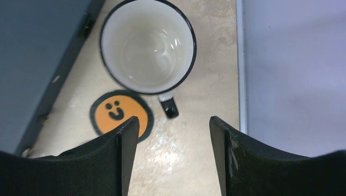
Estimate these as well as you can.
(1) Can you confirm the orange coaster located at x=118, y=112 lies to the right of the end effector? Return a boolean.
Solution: false
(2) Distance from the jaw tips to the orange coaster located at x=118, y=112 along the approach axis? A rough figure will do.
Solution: about 0.07 meters
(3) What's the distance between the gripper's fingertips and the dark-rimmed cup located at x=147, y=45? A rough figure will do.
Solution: about 0.12 meters
